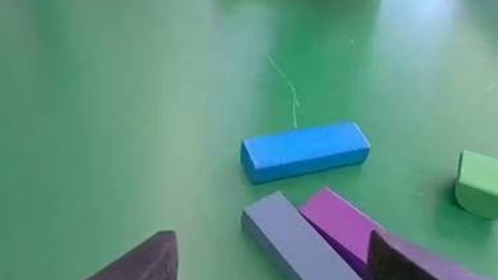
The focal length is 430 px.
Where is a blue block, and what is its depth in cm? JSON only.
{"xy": [303, 151], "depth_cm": 25.3}
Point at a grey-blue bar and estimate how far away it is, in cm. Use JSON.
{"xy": [312, 272], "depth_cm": 20.0}
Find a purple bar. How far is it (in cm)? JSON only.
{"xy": [346, 225], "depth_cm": 21.8}
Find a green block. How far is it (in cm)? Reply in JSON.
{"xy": [492, 183], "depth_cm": 23.7}
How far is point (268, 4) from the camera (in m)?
0.404
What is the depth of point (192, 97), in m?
0.302
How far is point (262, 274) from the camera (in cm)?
21.4
